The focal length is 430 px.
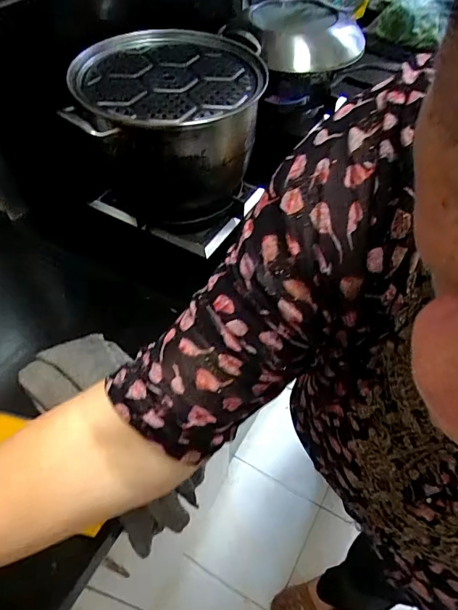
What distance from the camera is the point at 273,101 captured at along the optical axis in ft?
2.922

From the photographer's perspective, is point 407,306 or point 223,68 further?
point 223,68

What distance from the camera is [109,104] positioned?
0.615 meters

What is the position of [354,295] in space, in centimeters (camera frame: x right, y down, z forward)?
(6.6, -0.5, 22.7)

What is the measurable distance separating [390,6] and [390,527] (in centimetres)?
138.9

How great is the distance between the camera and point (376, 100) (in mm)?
216

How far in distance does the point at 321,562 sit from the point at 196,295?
1117 mm

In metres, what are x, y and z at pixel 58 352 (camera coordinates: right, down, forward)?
(-0.231, 0.064, 0.590)

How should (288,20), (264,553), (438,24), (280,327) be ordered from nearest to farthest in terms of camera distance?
1. (280,327)
2. (288,20)
3. (438,24)
4. (264,553)

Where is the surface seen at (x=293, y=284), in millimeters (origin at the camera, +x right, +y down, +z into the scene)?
(35, -11, 231)

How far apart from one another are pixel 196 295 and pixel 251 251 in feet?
0.171

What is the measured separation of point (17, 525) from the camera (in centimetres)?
26.9

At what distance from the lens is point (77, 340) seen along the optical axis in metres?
0.612

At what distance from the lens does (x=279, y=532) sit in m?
1.407

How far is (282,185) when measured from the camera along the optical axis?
0.243 meters

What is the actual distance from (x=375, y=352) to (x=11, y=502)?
240 mm

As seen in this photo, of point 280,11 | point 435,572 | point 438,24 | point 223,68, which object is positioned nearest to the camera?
point 435,572

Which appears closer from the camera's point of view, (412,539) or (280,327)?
(280,327)

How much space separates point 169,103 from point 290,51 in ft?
1.318

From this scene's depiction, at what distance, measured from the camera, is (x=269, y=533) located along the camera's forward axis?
140.0 centimetres

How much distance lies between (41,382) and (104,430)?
326 mm

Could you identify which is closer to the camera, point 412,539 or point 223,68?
point 412,539

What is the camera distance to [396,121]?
0.202 metres
